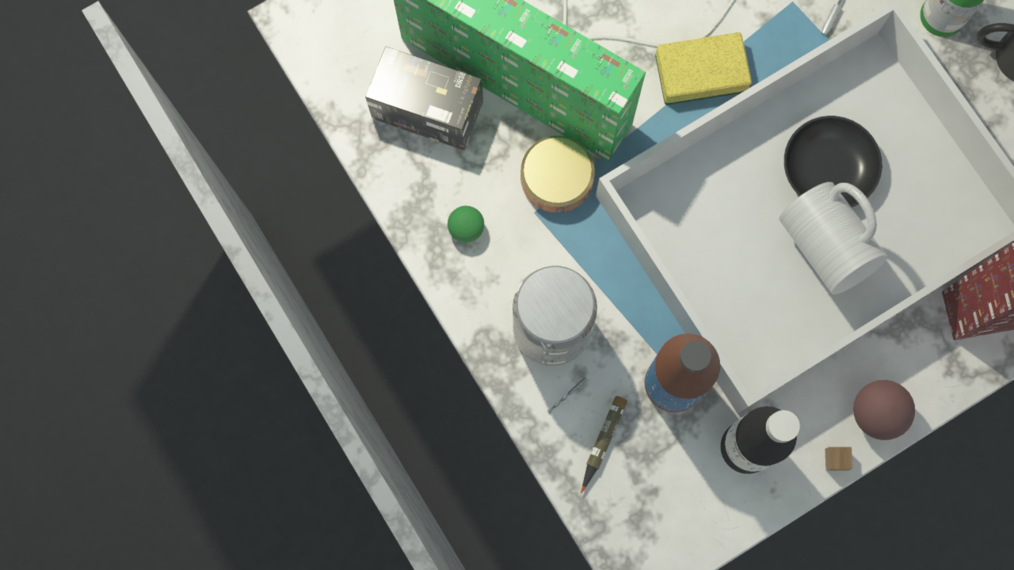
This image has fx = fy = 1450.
Input: Compute the depth of the sponge @ [703, 68] in camera coordinates. In cm, please. Number only.
Output: 169
Input: 230 centimetres — is the ball @ [466, 224] closer than that to the camera?
Output: yes
Input: Check whether the distance from the camera to the box @ [425, 97] is below 100 centimetres.
Output: no
Input: Which is at a greater distance from the camera, the spot at [859, 403] or the spot at [437, 541]?
Output: spot at [437, 541]
